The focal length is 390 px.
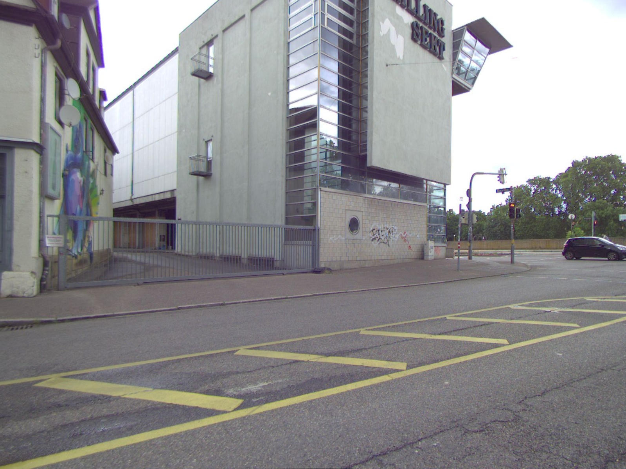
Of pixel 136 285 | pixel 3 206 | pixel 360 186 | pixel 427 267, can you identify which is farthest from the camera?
pixel 360 186

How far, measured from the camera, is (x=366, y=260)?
20.1 meters

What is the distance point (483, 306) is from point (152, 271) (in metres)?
11.9

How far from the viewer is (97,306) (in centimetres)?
849

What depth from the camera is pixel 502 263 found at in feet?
62.6

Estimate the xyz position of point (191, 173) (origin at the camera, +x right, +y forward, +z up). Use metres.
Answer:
(-8.13, 26.00, 3.92)

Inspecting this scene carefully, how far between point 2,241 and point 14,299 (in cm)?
164

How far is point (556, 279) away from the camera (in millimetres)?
12480

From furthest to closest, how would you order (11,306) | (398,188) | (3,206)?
(398,188) > (3,206) > (11,306)

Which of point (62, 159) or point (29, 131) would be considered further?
point (62, 159)

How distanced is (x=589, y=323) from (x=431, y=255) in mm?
17437

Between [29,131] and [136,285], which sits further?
[136,285]

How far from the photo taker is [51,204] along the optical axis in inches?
455

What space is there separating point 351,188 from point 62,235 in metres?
12.4

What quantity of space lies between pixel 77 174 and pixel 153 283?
6.43 m

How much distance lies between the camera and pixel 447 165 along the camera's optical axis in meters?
23.9

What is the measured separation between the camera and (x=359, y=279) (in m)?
13.6

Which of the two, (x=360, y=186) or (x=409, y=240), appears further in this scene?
(x=409, y=240)

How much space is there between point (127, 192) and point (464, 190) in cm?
3204

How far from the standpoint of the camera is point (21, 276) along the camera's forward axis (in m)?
9.39

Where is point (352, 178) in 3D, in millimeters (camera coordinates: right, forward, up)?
(1989, 19234, 2684)

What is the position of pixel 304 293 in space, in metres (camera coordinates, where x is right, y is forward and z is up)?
(-0.21, 10.73, -1.58)

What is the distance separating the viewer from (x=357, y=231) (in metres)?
19.6
